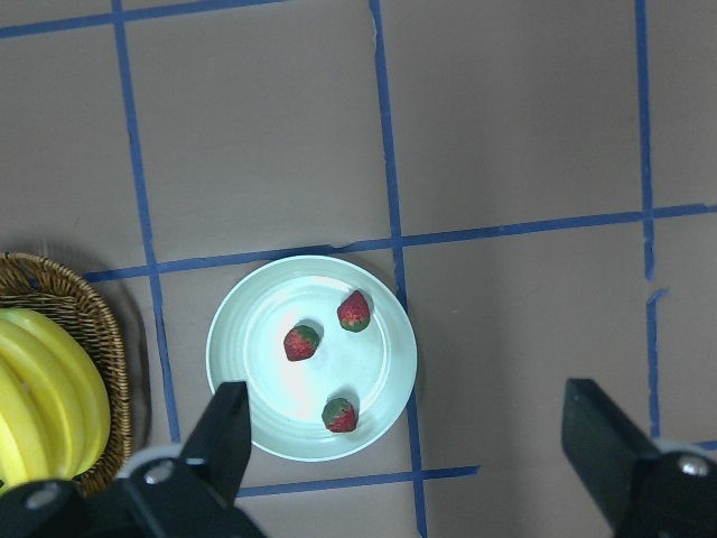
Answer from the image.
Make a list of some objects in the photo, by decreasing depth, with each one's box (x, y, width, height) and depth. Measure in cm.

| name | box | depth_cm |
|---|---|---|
| white plate | [206, 256, 211, 205] | 50.8 |
| brown wicker basket | [0, 253, 132, 241] | 49.8 |
| red strawberry | [322, 398, 35, 35] | 49.2 |
| yellow banana | [0, 308, 111, 166] | 48.2 |
| red strawberry | [283, 325, 36, 36] | 48.2 |
| red strawberry | [337, 290, 33, 42] | 47.8 |
| yellow banana | [0, 319, 85, 160] | 44.5 |
| yellow banana | [0, 360, 53, 134] | 41.2 |

